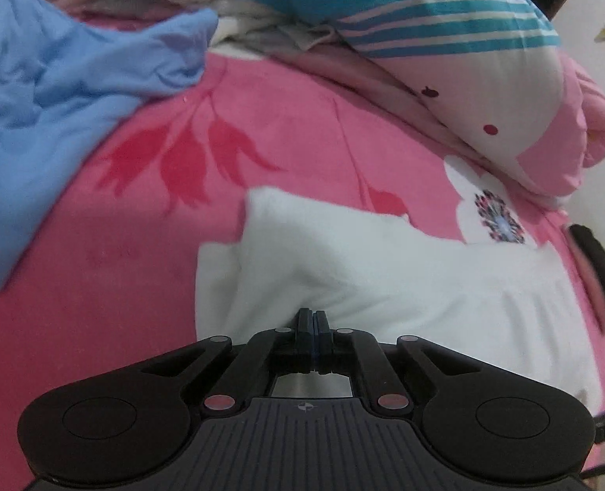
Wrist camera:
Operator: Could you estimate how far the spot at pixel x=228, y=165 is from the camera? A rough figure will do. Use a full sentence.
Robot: The z-distance from the camera to the spot at pixel x=228, y=165 is 0.21 m.
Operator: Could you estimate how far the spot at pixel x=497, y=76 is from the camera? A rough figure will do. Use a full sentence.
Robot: The z-distance from the camera to the spot at pixel x=497, y=76 is 0.24 m.
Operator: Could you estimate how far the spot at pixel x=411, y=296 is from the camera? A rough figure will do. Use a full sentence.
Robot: The z-distance from the camera to the spot at pixel x=411, y=296 is 0.17 m.
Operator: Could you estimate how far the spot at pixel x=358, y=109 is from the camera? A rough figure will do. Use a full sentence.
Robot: The z-distance from the camera to the spot at pixel x=358, y=109 is 0.33 m.
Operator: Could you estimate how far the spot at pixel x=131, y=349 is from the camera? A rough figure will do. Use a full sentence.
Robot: The z-distance from the camera to the spot at pixel x=131, y=349 is 0.12 m.
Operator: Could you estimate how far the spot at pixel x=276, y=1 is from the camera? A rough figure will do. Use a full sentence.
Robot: The z-distance from the camera to the spot at pixel x=276, y=1 is 0.28 m.
